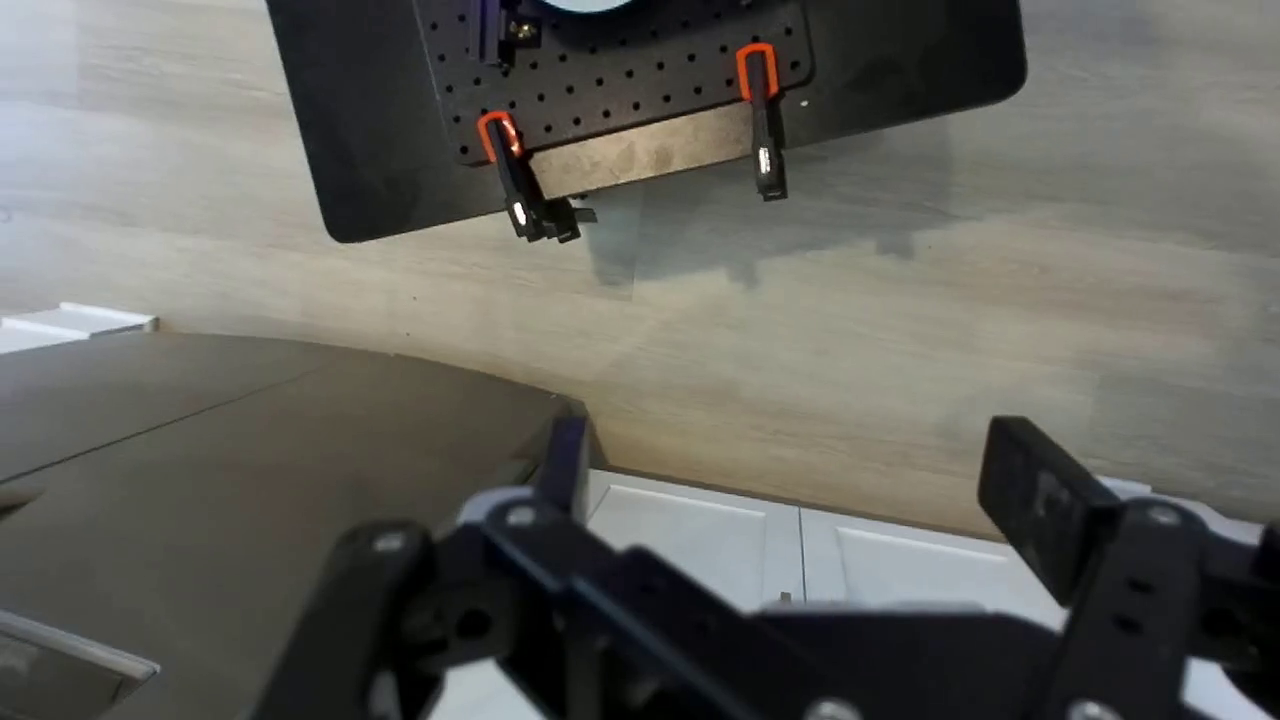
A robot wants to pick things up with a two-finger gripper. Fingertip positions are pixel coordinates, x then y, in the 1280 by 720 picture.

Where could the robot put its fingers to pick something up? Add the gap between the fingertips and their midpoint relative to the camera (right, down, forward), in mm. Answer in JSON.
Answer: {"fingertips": [[498, 181], [541, 167]], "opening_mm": 41, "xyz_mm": [-104, -156, 610]}

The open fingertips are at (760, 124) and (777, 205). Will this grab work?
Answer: No

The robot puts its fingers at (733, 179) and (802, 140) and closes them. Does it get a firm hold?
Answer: Yes

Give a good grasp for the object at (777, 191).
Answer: [[738, 128], [788, 118]]

